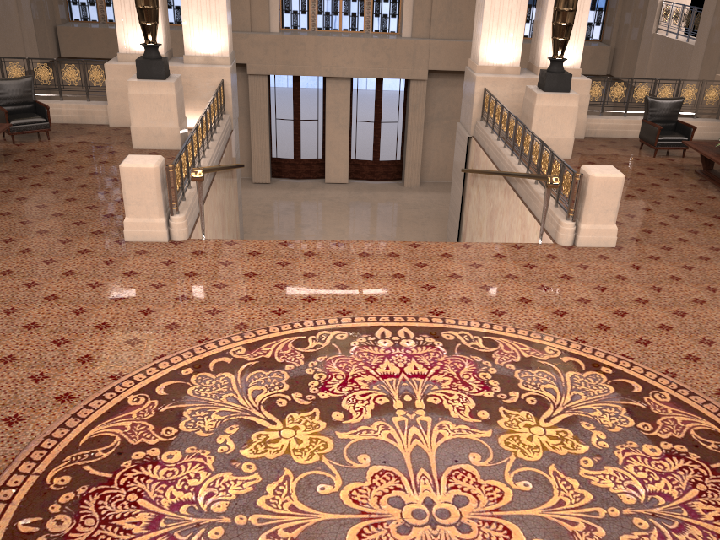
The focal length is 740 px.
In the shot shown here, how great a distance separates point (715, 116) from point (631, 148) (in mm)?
2276

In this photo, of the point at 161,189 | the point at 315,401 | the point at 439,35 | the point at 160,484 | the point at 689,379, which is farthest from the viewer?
the point at 439,35

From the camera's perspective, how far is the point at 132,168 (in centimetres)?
766

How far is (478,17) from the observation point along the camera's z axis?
12.8 meters

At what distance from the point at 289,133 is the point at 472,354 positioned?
1478 centimetres

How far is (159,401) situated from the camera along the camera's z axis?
5.22 metres

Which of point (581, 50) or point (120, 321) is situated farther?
point (581, 50)

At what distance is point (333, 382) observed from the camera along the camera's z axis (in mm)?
5518

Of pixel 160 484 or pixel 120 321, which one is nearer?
pixel 160 484

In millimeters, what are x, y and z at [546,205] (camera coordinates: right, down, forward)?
(2014, -690, 8092)

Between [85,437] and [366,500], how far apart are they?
6.28 ft

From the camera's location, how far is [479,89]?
41.2 feet

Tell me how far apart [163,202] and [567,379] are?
455cm

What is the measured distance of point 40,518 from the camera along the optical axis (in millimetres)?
4107

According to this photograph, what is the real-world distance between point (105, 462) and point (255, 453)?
3.03 feet

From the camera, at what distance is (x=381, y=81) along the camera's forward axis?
19453 mm

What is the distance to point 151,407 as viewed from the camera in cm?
515

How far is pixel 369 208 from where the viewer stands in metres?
18.5

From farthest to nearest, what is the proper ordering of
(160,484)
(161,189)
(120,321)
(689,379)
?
(161,189)
(120,321)
(689,379)
(160,484)

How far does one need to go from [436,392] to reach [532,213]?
4400 millimetres

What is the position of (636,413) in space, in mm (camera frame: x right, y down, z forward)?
(1994, 1036, 5246)

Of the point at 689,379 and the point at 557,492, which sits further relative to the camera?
the point at 689,379

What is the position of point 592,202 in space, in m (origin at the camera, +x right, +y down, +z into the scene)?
(2.50, -0.72, 8.07)
